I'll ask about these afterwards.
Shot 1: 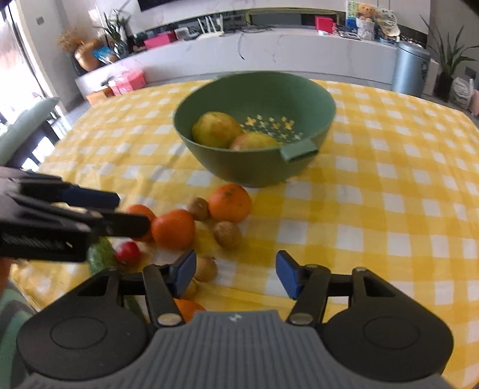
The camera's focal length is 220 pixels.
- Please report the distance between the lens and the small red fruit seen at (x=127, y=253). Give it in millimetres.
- 214 millimetres
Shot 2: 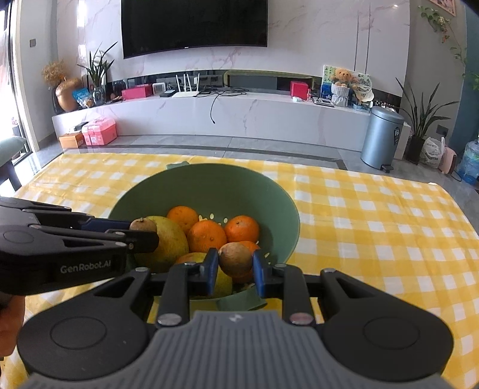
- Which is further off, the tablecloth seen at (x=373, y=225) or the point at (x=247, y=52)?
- the point at (x=247, y=52)
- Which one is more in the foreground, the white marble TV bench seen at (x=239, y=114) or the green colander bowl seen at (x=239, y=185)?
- the green colander bowl
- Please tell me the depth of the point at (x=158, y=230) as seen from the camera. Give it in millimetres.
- 218 millimetres
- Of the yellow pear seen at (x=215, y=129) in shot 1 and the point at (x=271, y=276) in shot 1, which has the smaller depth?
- the point at (x=271, y=276) in shot 1
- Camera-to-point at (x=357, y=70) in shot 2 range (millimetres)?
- 1351 millimetres
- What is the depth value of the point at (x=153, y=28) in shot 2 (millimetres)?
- 1287 millimetres
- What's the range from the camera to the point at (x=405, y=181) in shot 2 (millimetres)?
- 422 millimetres
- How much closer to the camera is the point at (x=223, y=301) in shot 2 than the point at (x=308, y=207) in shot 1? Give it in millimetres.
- 98 millimetres
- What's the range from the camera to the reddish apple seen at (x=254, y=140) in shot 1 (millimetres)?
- 230 millimetres
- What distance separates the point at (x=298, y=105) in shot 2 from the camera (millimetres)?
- 1411 millimetres
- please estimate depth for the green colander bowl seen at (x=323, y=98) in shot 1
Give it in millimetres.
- 249 millimetres
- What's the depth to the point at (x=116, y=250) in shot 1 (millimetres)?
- 216 millimetres
